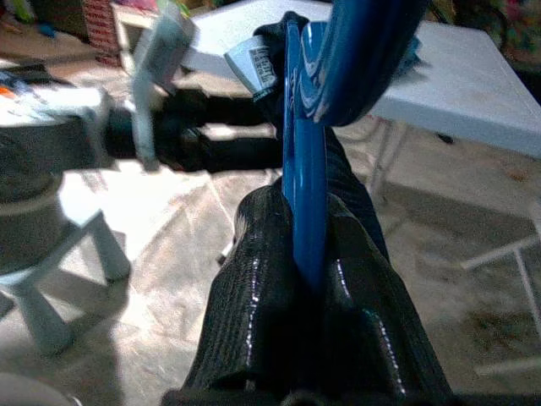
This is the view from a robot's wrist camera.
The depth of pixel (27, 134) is 23cm.
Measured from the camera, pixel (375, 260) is 6cm away.
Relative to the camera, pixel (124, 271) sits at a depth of 105cm.
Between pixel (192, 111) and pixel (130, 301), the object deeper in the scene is pixel (130, 301).
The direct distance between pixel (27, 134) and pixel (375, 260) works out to 25cm.
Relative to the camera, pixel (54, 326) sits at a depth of 88cm.
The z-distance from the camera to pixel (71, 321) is 96cm.
